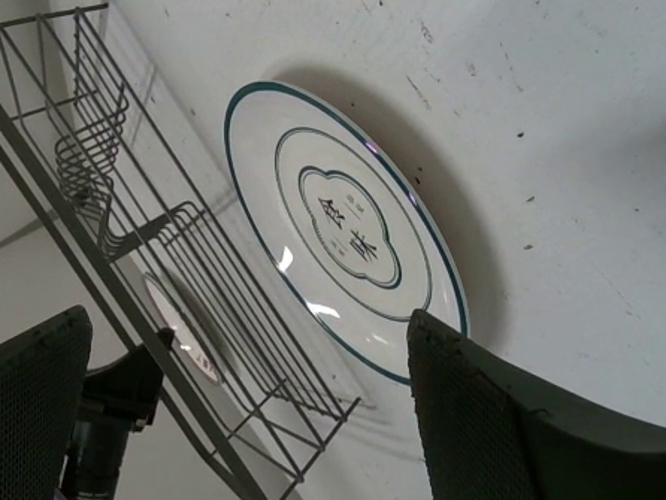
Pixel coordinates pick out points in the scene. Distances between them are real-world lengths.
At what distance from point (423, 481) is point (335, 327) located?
0.570ft

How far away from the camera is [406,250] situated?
0.908 ft

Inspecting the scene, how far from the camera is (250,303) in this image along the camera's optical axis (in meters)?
0.570

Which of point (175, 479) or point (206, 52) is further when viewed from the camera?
point (175, 479)

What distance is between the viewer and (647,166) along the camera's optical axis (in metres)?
0.167

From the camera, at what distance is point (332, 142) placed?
273 millimetres

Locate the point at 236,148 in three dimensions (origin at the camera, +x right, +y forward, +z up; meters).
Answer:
(-0.056, 0.334, 0.058)

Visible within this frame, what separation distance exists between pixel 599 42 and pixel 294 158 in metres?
0.178

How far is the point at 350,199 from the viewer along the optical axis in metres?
0.289

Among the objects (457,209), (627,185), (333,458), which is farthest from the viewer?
(333,458)

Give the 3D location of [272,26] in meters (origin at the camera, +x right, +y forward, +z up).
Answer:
(-0.028, 0.268, 0.103)

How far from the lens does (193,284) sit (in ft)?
2.405

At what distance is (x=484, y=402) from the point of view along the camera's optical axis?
0.328 feet

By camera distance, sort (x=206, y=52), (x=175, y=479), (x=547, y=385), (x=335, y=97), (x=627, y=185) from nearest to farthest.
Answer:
(x=547, y=385) → (x=627, y=185) → (x=335, y=97) → (x=206, y=52) → (x=175, y=479)

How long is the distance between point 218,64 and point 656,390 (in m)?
0.264

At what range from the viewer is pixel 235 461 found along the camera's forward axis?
1.357 ft

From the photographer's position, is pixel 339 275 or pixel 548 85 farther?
pixel 339 275

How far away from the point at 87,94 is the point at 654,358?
0.594 m

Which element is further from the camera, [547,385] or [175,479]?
[175,479]

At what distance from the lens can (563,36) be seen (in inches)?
6.45

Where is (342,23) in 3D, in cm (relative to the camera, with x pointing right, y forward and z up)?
(0.3, 23.0, 8.8)

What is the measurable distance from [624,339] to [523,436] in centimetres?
14.4

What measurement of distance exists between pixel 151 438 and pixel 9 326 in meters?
0.333
